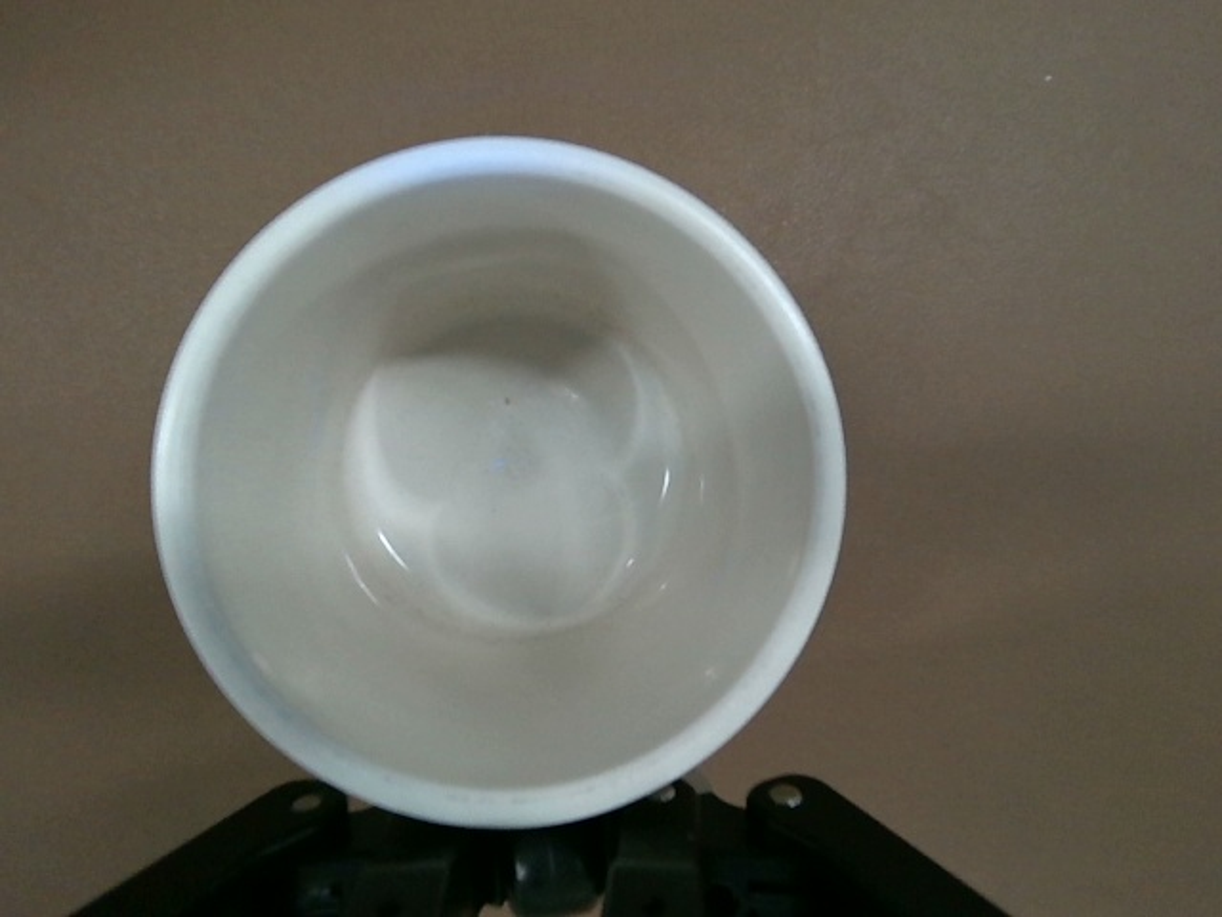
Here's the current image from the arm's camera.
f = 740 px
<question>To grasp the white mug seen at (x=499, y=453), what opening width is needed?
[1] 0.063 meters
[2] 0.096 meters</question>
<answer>[2] 0.096 meters</answer>
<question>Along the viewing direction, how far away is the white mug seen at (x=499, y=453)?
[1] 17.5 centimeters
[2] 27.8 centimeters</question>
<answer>[1] 17.5 centimeters</answer>
